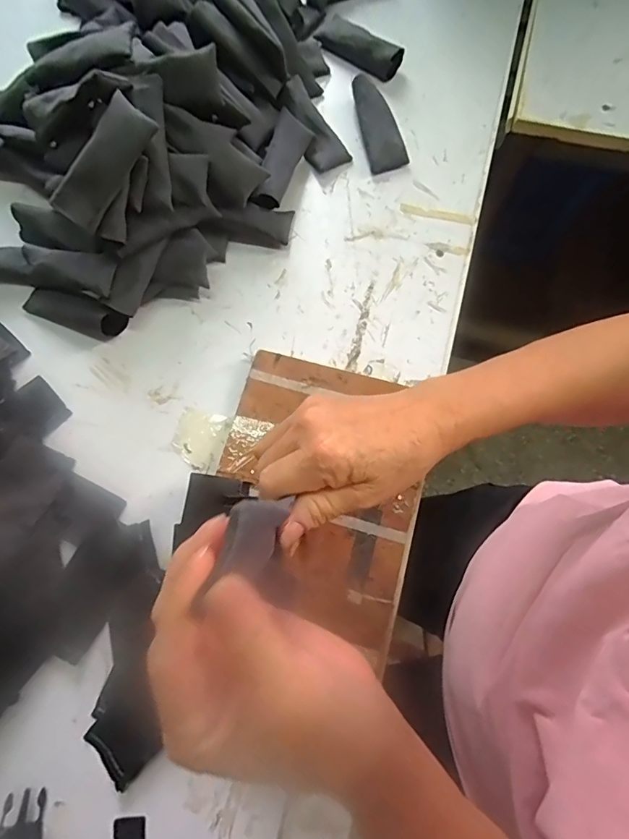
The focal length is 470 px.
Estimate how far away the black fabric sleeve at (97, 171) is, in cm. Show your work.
Endpoints: (138, 109), (71, 221)
Actual span ≈ 10.6 cm
Apparent span = √((138 - 71)² + (221 - 109)²) = 131 px
Depth = focal length × actual span / apparent span = 470 × 10.6 / 131 = 38.0 cm
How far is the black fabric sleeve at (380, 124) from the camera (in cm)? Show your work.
Endpoints: (362, 74), (391, 171)
Actual span ≈ 10.8 cm
Apparent span = √((391 - 362)² + (171 - 74)²) = 101 px
Depth = focal length × actual span / apparent span = 470 × 10.8 / 101 = 50.3 cm
